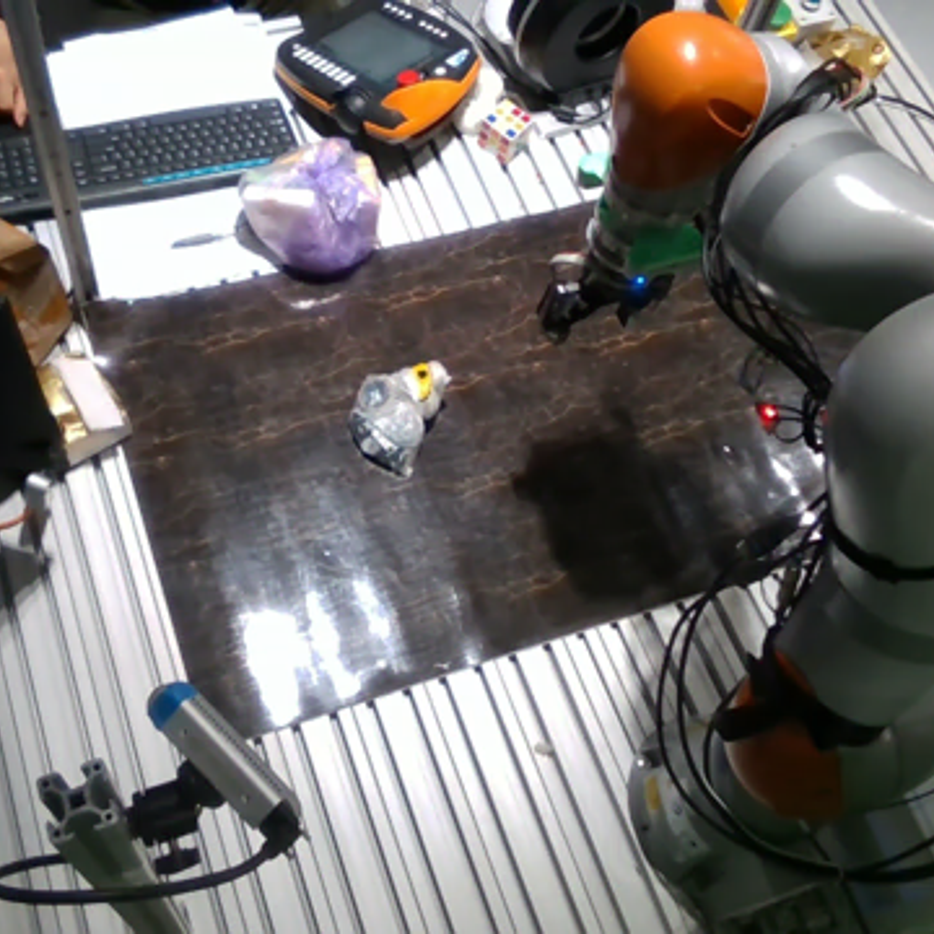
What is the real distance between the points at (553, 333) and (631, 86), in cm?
36.2
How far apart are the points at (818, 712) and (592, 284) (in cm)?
50.6
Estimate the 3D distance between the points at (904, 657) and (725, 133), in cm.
44.2
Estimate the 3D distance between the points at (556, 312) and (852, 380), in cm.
53.8
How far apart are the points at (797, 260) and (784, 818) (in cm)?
45.7
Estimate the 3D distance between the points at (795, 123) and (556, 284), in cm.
38.5
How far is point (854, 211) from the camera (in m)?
0.818
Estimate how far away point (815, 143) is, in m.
0.855
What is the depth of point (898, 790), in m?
0.957
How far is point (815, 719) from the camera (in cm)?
91.6
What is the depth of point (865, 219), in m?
0.815
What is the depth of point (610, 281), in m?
1.202
